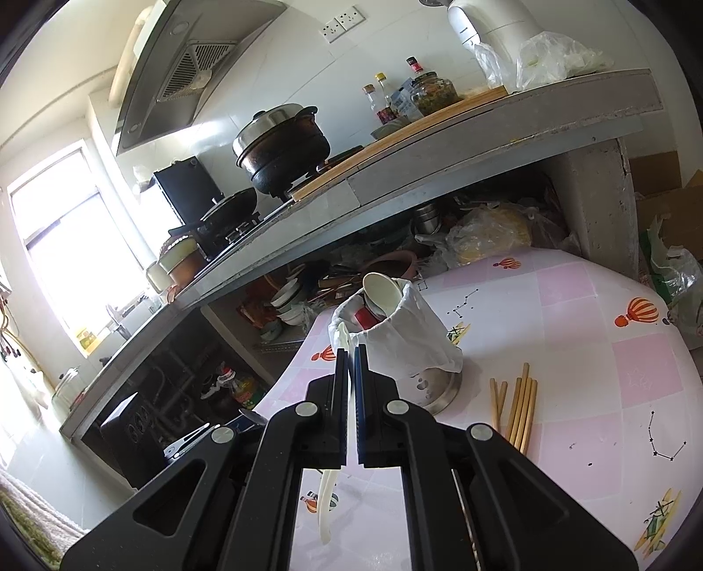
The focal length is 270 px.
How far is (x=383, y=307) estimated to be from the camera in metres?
0.342

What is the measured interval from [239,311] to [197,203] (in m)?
0.631

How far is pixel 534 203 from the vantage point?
22.12 inches

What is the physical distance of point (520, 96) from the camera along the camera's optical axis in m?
0.242

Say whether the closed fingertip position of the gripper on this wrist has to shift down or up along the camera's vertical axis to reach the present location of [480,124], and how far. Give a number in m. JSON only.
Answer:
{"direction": "up", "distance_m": 0.272}

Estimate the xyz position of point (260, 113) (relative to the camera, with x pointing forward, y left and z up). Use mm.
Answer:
(673, 270, 545)

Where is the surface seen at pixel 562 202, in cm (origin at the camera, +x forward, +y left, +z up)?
(46.9, -51.2, 21.0)

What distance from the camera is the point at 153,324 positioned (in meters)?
1.068

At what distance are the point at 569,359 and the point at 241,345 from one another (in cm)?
124.8

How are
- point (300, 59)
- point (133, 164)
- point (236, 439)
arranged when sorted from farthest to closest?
point (133, 164) → point (300, 59) → point (236, 439)

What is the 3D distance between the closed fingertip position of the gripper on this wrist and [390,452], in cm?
6.3

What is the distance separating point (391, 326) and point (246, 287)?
114.3 centimetres

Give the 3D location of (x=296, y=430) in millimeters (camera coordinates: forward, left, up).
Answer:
(72, 15, -42)

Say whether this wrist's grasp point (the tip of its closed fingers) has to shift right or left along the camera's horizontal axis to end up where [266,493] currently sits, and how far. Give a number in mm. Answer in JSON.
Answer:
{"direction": "left", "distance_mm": 20}

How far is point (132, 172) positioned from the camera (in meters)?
1.173

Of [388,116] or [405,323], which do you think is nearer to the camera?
[405,323]

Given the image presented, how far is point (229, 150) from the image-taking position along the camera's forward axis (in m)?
1.172

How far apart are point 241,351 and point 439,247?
1.041 meters

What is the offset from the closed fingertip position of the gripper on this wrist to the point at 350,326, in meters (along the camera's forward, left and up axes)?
(0.194, -0.001, -0.007)

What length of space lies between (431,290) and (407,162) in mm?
277

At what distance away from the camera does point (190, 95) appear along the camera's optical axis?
0.898 metres

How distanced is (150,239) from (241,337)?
113.2 centimetres

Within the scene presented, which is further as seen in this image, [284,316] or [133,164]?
[133,164]

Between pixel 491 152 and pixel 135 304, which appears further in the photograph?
pixel 135 304

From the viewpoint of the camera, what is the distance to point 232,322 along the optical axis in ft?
3.875

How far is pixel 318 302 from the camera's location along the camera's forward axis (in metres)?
0.949

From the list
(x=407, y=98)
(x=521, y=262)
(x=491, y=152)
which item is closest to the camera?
(x=491, y=152)
